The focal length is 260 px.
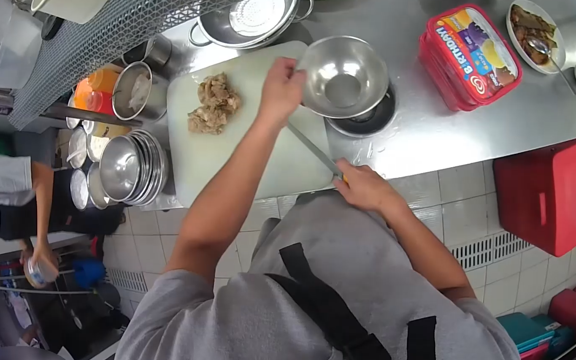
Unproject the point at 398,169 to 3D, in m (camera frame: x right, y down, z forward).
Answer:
(0.240, -0.020, 0.532)

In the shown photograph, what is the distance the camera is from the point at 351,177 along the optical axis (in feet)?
1.458

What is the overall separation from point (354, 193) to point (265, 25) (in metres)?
0.426

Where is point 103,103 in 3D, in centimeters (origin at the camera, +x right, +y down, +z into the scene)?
(-53.7, -20.4, 58.7)

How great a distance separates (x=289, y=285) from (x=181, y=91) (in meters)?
0.573

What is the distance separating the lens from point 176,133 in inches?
23.90

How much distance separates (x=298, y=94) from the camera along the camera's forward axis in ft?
1.237

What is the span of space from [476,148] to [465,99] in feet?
0.538

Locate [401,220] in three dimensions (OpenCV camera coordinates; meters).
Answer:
(0.177, 0.067, 0.382)

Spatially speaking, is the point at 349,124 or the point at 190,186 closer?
the point at 349,124

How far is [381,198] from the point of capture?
0.401 meters

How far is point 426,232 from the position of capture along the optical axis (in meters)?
0.379

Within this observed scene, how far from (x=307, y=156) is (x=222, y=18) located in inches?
15.87

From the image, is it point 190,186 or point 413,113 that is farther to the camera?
point 190,186

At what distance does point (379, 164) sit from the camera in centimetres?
54.0

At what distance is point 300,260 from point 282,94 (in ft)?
0.775

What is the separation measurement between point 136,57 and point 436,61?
81.0 cm

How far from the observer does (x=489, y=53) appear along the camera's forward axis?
0.347 m

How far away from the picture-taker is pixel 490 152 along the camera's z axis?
0.482m

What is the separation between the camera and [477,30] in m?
0.349
